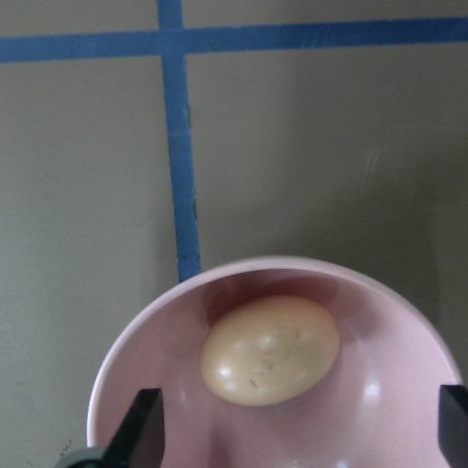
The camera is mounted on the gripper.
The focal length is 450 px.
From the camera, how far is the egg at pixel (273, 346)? Close to 0.180 m.
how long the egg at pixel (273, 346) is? Probably 0.060 m.
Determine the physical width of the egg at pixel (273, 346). About 0.042 m.
